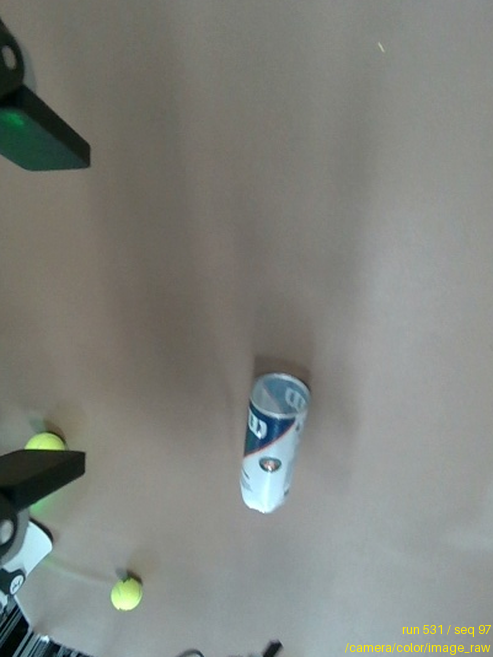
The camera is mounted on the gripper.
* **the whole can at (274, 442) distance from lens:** 594 millimeters
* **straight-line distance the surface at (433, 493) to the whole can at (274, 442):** 254 millimeters
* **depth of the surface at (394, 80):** 415 millimeters
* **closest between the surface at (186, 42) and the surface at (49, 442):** the surface at (186, 42)
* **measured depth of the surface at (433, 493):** 665 millimeters
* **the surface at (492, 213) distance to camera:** 450 millimeters
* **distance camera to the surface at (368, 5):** 392 millimeters
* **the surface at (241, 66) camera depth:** 442 millimeters
